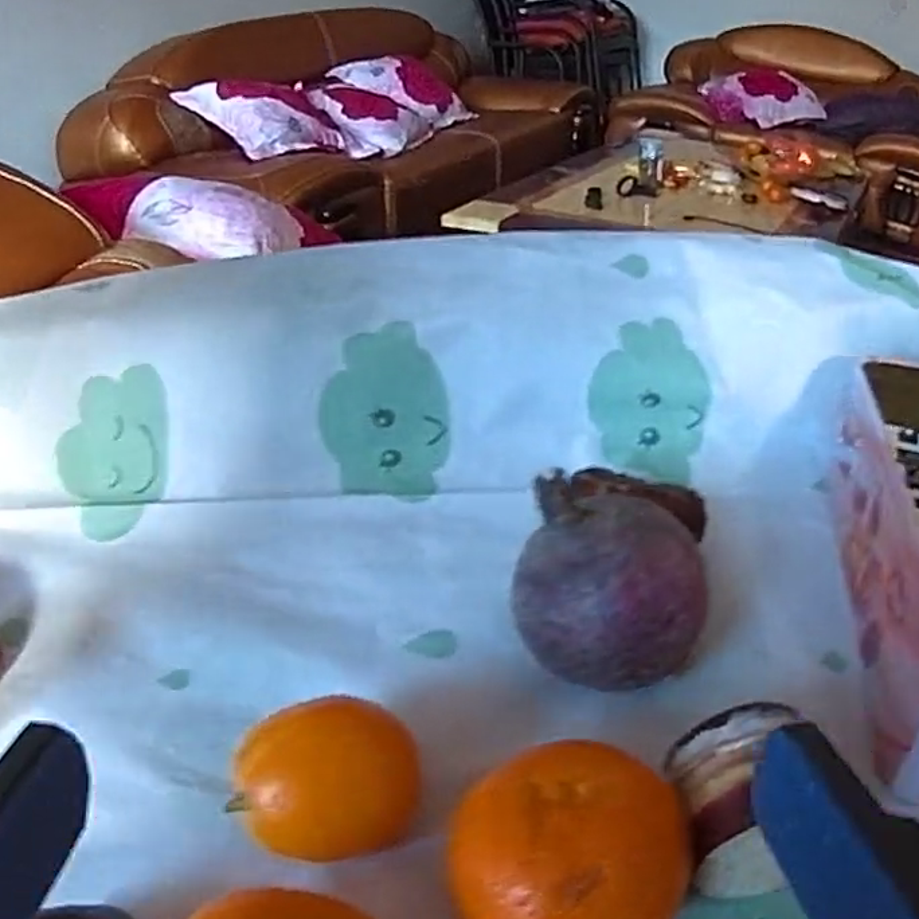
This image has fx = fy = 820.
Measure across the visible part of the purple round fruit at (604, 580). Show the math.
Actual span ≈ 4.8 cm
Endpoints: (517, 560), (708, 605)
Span in pixels = √((708 - 517)² + (605 - 560)²) = 196 px
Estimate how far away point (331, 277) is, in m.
0.289
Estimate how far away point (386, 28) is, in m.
3.060
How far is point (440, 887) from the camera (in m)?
0.160
